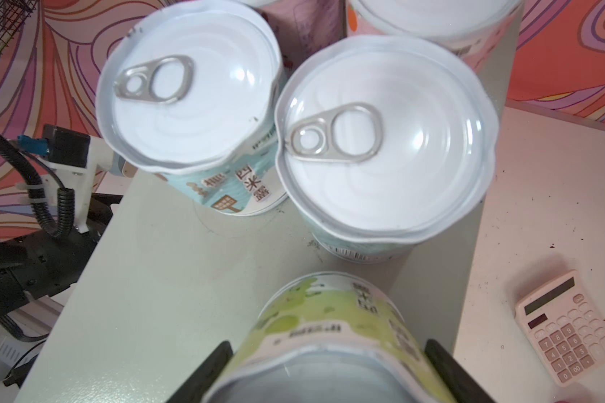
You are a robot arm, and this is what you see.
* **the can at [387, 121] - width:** 7 cm
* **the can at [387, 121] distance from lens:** 9 cm
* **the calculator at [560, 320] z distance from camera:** 40 cm
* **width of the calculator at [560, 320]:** 12 cm
